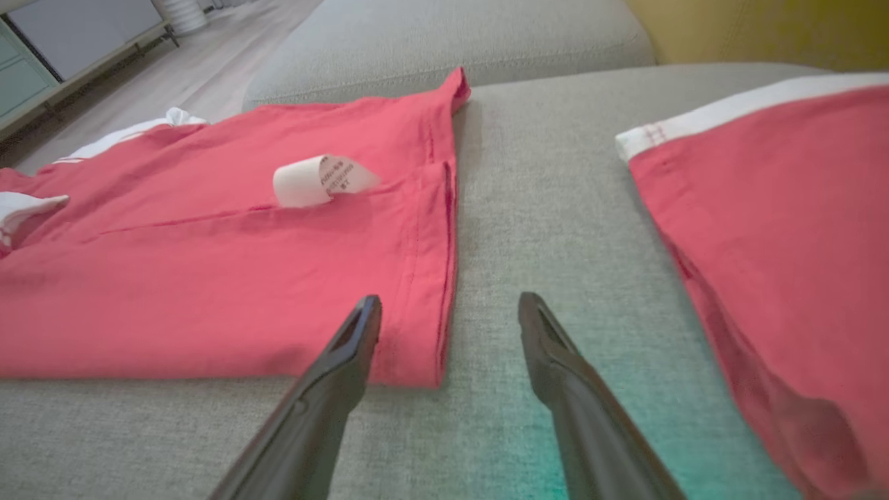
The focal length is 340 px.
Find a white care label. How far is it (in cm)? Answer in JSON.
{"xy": [323, 179], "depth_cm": 15.2}
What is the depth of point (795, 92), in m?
0.127
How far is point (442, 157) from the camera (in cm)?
17.4
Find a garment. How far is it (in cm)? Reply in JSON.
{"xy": [209, 277], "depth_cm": 15.1}
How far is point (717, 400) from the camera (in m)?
0.098
